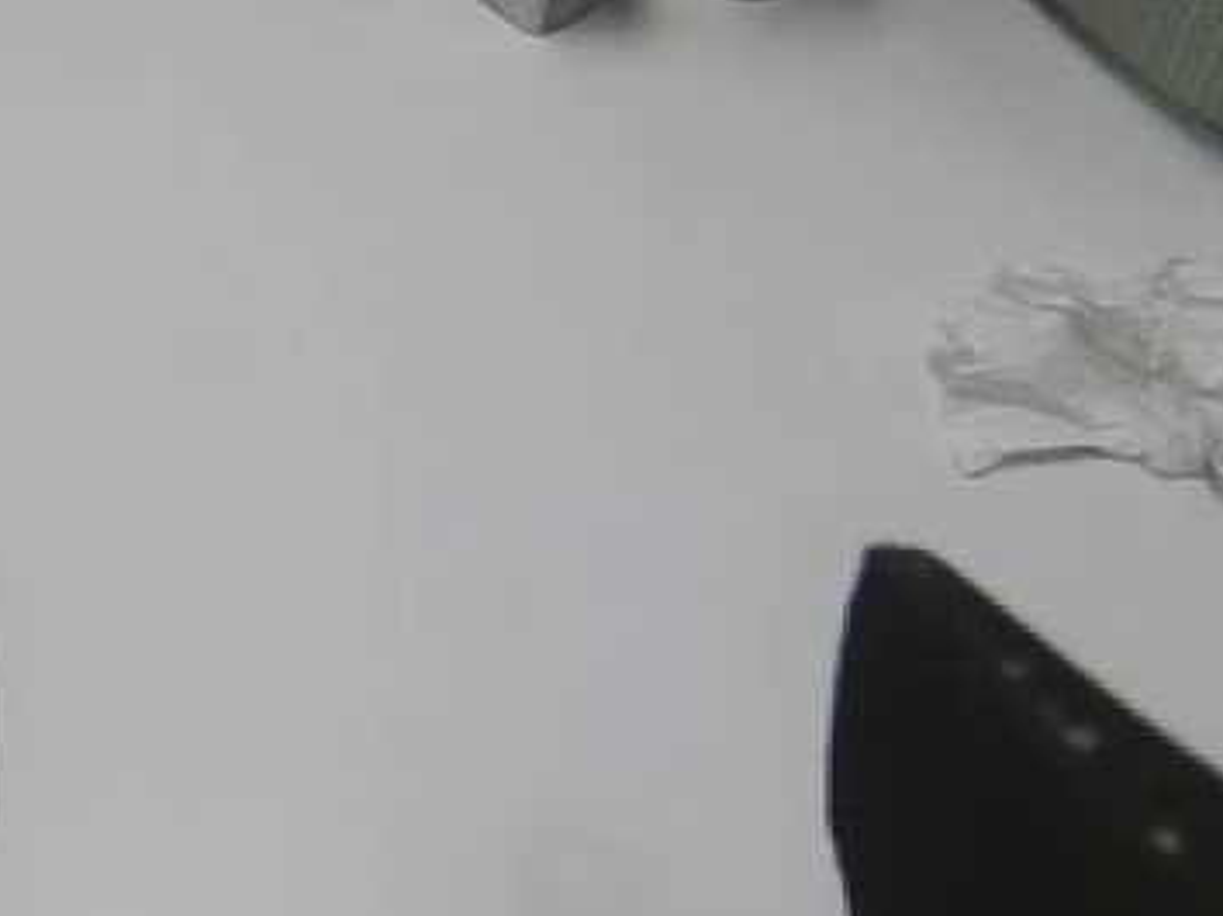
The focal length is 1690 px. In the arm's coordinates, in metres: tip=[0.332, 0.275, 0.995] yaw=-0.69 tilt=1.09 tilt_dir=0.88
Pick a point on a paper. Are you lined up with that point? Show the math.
Paper: at (1183, 368)
Going straight down, the gripper lands: below the image
Error right in the image ≈ 0.201 m
Error up in the image ≈ 0.200 m
Image right, in the arm's axes = (cos(yaw), sin(yaw)) = (cos(-0.69), sin(-0.69)) = (0.771, -0.637)
Image up, in the arm's axes = (-sin(yaw), cos(yaw)) = (0.637, 0.771)
Move = error right * image right + error up * image up = 0.201 * (0.771, -0.637) + 0.200 * (0.637, 0.771) = (0.282, 0.026) m
Goal = tip + move = (0.332, 0.275) + (0.282, 0.026) = (0.614, 0.301) m
Length of the move = sqrt(0.282^2 + 0.026^2) = 0.283 m
Lined up (within 0.02 m)? 0.283 >= 0.02, so no
